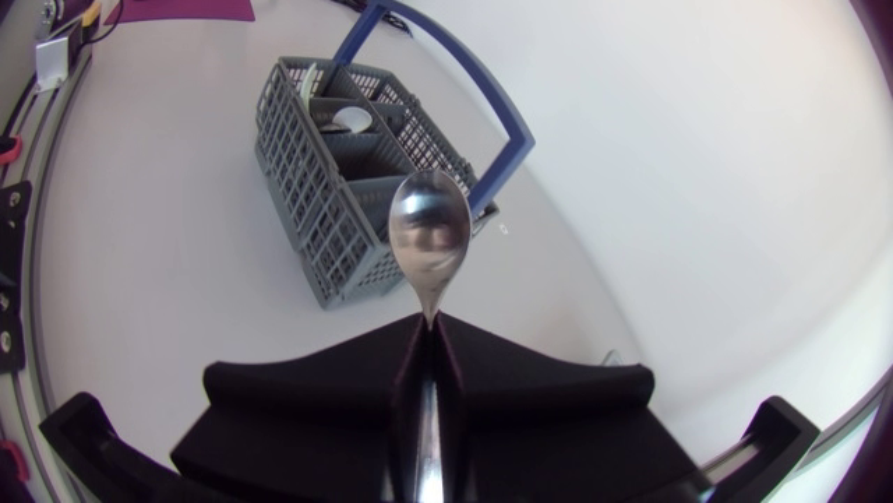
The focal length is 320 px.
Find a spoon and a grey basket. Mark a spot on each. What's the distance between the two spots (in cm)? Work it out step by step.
Spoon: at (429, 221), depth ≈ 10.4 cm
Grey basket: at (324, 214), depth ≈ 21.9 cm
Difference across the image ≈ 7.8 cm
Depth difference = 21.9 − 10.4 = 11.5 cm
Total distance = √(difference across the image² + depth difference²) = √(7.8² + 11.5²) = 13.9 cm
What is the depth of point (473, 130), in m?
0.69
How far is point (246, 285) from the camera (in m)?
0.23
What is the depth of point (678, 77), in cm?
46.6
